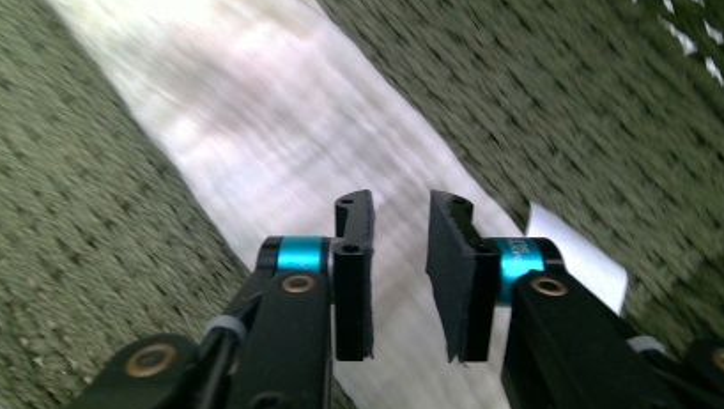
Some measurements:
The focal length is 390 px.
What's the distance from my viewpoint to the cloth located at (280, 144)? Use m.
0.14 metres.

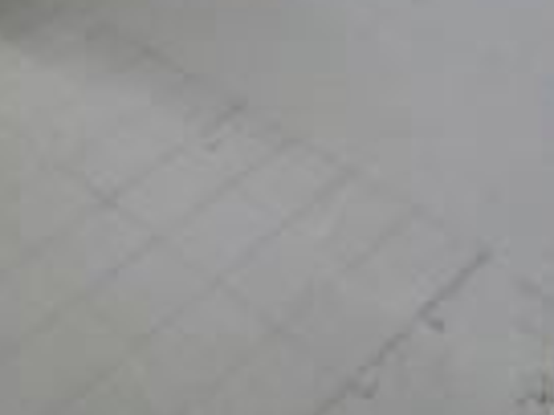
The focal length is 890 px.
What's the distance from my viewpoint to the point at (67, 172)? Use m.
0.23 metres.

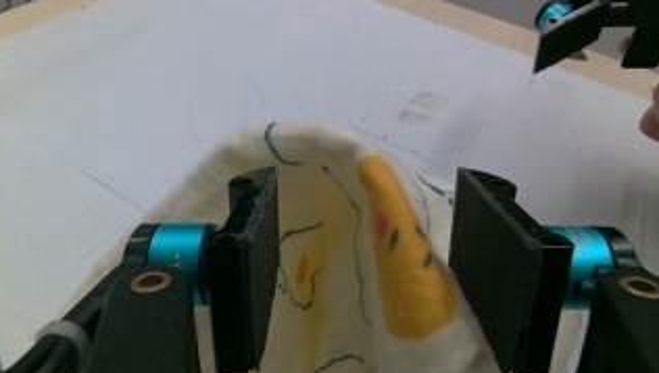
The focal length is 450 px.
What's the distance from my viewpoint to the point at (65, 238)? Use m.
0.22 metres.

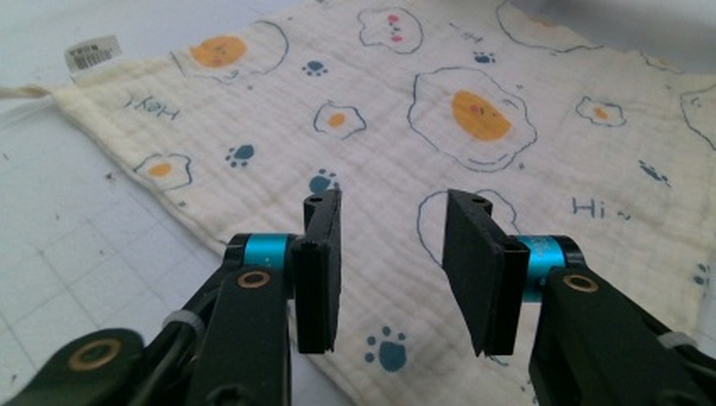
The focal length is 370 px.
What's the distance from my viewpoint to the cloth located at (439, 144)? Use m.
0.20 metres.

